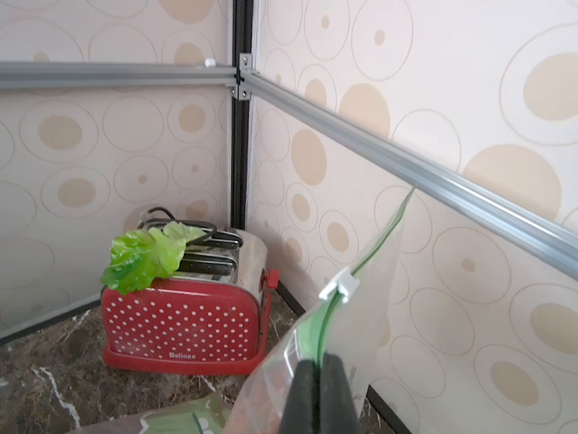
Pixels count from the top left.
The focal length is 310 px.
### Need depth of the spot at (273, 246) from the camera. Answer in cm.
80.7cm

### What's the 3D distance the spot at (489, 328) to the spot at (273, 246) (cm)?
51.1cm

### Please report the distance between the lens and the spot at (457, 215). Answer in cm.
39.2cm

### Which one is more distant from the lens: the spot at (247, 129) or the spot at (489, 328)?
the spot at (247, 129)

